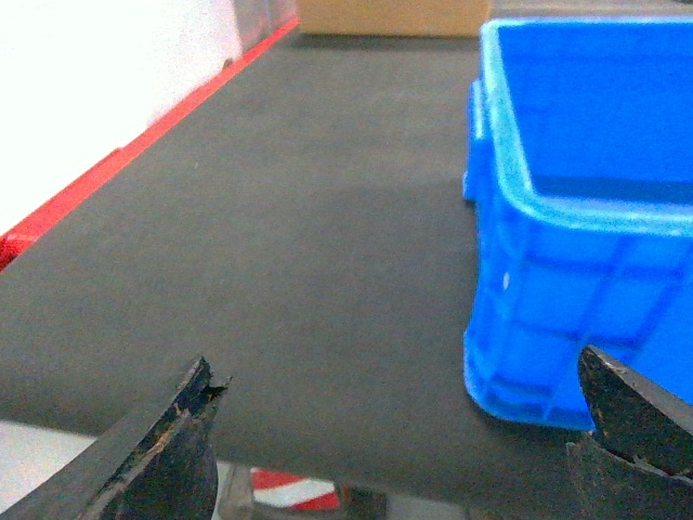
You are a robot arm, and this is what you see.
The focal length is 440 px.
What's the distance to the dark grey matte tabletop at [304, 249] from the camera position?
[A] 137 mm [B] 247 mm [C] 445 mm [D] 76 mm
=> C
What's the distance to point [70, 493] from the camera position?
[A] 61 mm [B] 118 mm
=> A
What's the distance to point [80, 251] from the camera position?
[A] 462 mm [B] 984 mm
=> A
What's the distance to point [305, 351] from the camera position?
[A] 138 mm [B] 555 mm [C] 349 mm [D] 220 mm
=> C
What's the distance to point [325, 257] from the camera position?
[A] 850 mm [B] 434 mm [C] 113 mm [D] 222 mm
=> B
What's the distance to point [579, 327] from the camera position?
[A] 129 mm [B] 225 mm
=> B
